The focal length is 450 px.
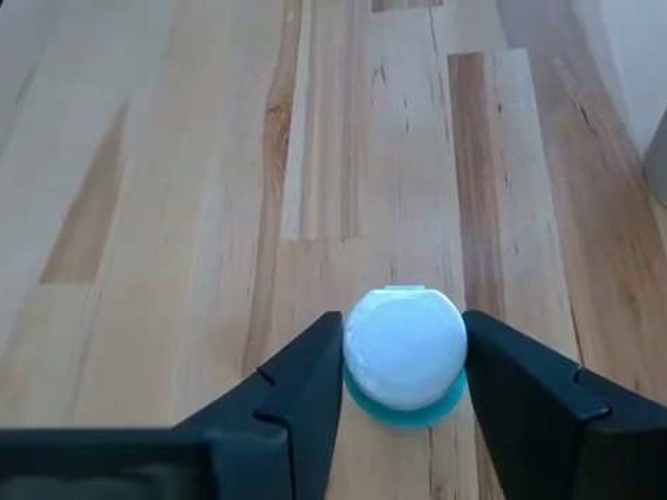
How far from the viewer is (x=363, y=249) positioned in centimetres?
21.5

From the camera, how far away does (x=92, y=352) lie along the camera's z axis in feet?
0.722

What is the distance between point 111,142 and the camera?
27.2 centimetres

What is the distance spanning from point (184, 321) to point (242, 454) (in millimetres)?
187

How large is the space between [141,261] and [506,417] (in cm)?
20.5

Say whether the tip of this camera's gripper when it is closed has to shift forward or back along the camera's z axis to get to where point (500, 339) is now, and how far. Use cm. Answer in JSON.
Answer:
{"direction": "back", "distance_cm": 2.5}

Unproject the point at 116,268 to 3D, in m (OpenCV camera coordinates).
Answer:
(-0.110, 0.010, 0.236)

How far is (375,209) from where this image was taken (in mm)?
222

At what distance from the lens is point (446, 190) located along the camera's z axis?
21.8cm

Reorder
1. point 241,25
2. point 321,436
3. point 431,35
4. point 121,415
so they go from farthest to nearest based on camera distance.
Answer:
1. point 241,25
2. point 431,35
3. point 121,415
4. point 321,436

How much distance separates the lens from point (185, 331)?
0.706 ft

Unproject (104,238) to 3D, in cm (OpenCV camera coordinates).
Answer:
(-12.0, -0.6, 24.5)

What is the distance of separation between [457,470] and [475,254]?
0.091m

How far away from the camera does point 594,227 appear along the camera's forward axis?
0.647ft

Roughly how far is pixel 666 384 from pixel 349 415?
12.7 centimetres

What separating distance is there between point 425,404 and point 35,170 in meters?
0.275

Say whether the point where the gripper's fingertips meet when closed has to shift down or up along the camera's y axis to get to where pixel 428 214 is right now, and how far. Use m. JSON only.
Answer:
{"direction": "up", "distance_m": 0.036}

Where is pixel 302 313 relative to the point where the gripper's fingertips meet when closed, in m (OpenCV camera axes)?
(-0.033, 0.011, 0.100)

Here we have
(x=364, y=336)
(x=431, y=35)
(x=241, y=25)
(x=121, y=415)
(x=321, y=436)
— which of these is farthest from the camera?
(x=241, y=25)

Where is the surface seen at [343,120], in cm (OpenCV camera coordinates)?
(0.6, -7.2, 24.8)

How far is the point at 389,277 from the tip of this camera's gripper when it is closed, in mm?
99

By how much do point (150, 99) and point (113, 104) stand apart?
25 mm

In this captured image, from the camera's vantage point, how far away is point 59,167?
0.890 ft

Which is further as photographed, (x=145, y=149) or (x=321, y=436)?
(x=145, y=149)

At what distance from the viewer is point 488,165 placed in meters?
0.220

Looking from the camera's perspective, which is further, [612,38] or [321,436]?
[612,38]

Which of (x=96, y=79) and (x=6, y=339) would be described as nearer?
(x=6, y=339)
